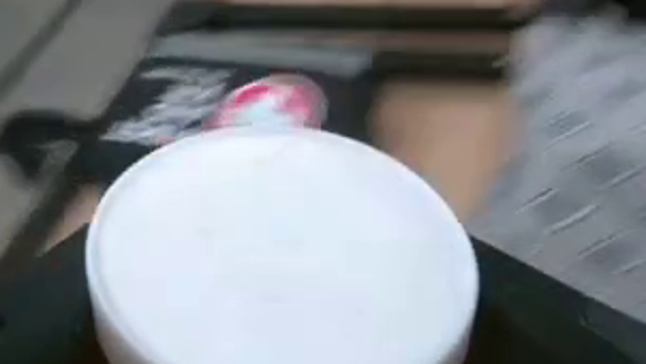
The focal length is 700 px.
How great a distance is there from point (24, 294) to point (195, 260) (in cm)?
1.9

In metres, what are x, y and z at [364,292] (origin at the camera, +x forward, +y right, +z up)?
(0.078, 0.004, -0.012)

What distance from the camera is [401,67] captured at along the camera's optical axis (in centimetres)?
52.9

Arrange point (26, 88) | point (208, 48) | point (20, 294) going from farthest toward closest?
point (26, 88), point (208, 48), point (20, 294)

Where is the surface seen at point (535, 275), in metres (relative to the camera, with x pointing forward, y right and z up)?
(0.088, 0.024, -0.011)

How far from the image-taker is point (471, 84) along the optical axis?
1.687 feet

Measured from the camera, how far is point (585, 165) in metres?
0.306

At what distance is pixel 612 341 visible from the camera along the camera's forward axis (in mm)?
72

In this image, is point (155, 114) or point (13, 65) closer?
point (155, 114)

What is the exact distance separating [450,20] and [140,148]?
0.847ft

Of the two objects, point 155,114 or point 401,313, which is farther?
point 155,114

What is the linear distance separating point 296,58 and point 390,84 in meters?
0.091

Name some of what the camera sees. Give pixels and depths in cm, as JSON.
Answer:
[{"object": "white cap", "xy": [281, 270], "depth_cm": 7.9}]

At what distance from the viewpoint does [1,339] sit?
0.206 feet

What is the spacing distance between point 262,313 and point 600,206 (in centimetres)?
25.8

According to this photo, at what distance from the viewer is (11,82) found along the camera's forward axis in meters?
2.029

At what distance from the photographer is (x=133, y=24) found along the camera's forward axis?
6.967 ft

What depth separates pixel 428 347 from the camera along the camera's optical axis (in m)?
0.075
